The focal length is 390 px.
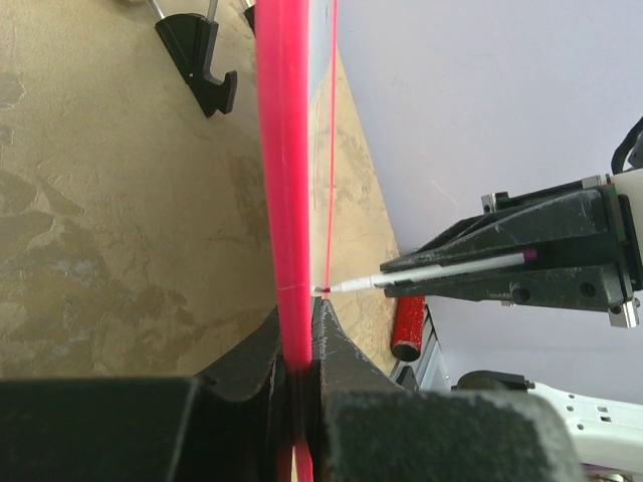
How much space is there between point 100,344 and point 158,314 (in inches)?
1.44

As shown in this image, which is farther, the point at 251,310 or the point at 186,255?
the point at 251,310

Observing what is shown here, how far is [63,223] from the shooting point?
18.7 centimetres

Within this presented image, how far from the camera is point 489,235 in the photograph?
0.223 metres

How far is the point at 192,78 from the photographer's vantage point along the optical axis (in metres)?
0.287

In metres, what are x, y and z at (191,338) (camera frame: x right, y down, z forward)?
(-0.084, 0.058, 0.239)

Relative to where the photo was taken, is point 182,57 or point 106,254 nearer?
point 106,254

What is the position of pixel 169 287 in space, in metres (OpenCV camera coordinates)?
(-0.095, 0.026, 0.233)

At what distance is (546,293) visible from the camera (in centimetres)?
20.7

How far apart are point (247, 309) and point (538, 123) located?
0.537 metres

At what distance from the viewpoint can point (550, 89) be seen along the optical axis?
22.67 inches

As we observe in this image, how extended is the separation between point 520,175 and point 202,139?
0.514 meters

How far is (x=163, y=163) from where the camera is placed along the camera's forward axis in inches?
9.94

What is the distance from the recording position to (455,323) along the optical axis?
2.346 feet

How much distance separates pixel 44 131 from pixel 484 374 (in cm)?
45.3

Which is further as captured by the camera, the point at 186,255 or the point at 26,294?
the point at 186,255

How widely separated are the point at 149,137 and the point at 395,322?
42.6 cm

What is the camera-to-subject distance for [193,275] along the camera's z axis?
0.253 metres

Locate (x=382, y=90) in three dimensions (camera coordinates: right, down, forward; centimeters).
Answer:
(9.2, -26.1, 66.4)

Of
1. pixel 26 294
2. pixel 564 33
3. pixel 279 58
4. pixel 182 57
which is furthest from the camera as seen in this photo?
pixel 564 33

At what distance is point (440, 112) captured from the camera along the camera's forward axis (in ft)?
2.093

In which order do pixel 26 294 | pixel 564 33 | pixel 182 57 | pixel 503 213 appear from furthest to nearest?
pixel 564 33, pixel 182 57, pixel 503 213, pixel 26 294

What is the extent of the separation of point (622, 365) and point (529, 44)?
52.5 centimetres
